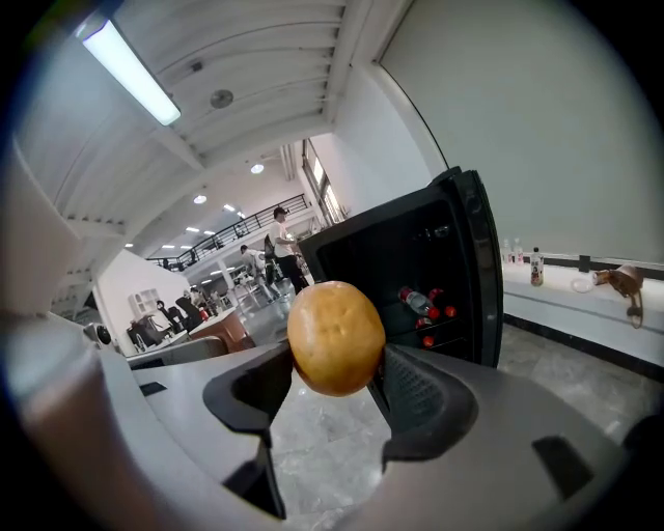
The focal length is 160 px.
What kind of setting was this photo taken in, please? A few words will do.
A large indoor workspace

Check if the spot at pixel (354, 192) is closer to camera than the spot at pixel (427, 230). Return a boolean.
false

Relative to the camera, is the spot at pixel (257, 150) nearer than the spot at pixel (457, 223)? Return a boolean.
false

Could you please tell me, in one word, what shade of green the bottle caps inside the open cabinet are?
Red

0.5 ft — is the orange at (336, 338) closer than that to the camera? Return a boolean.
true

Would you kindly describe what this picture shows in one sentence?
A gripper holds a rounded yellow-orange object in front of an open black fridge-like cabinet with bottles inside, while people stand in the background of a large white room.

